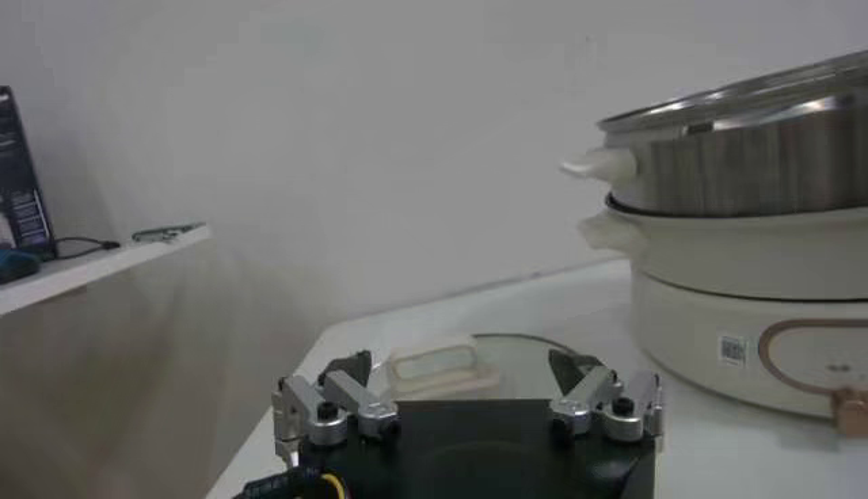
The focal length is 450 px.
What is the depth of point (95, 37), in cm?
66.4
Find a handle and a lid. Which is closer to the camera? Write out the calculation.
Handle: pixel (606, 166), depth ≈ 34.2 cm
Lid: pixel (818, 80), depth ≈ 23.1 cm
Comparison: 23.1 < 34.2
Closer: lid
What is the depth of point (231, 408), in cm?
81.9
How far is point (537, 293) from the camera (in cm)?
64.0
